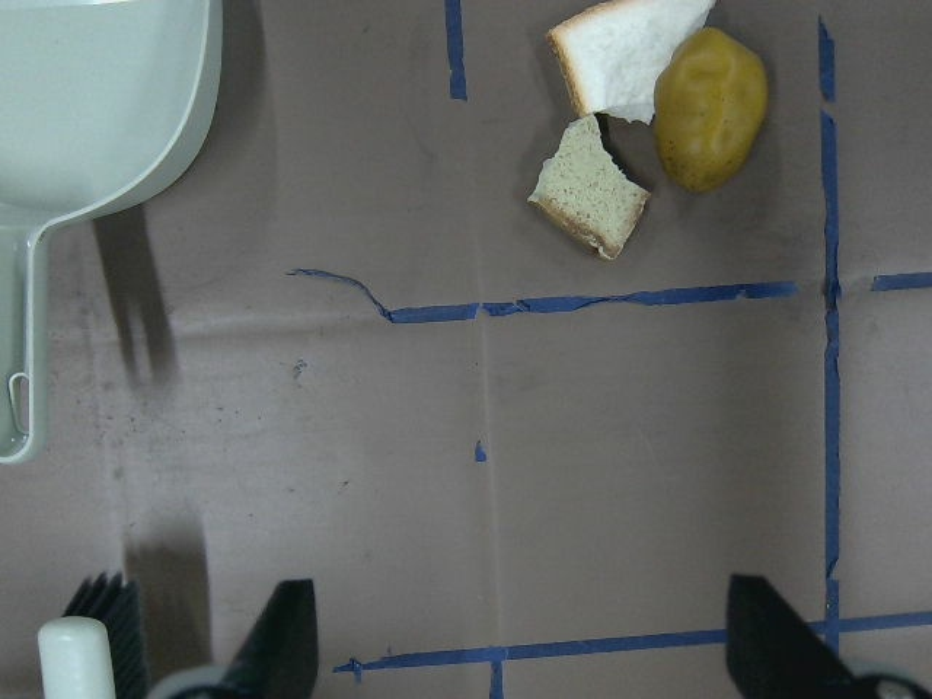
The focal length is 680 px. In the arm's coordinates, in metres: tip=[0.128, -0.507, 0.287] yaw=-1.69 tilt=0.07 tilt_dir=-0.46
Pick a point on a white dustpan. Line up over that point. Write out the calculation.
White dustpan: pixel (108, 83)
Where the gripper would land: (478, 417)
Gap right in the picture: about -0.229 m
Gap up in the picture: about 0.218 m
Picture right, in the arm's axes = (cos(yaw), sin(yaw)) = (cos(-1.69), sin(-1.69)) = (-0.119, -0.993)
Picture up, in the arm's axes = (-sin(yaw), cos(yaw)) = (0.993, -0.119)
Move = gap right * picture right + gap up * picture up = -0.229 * (-0.119, -0.993) + 0.218 * (0.993, -0.119) = (0.244, 0.201) m
Target = tip + move = (0.128, -0.507) + (0.244, 0.201) = (0.372, -0.306) m
Distance to move = sqrt(0.244^2 + 0.201^2) = 0.316 m
Lined up before the move (within 0.02 m)? 0.316 >= 0.02, so no
